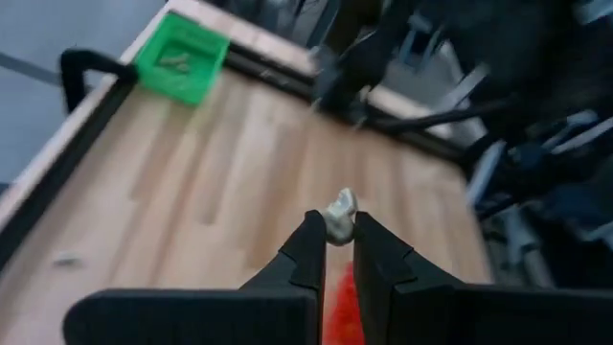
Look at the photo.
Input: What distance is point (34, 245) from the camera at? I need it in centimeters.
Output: Depth: 33 cm.
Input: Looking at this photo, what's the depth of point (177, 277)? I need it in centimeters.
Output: Point (177, 277) sits about 37 cm away.
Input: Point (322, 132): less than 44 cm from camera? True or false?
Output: false
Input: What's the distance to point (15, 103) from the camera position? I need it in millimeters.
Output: Point (15, 103) sits about 1228 mm away.
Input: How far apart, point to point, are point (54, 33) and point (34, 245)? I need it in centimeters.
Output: Close to 168 cm.
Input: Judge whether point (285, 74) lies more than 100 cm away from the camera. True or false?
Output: false
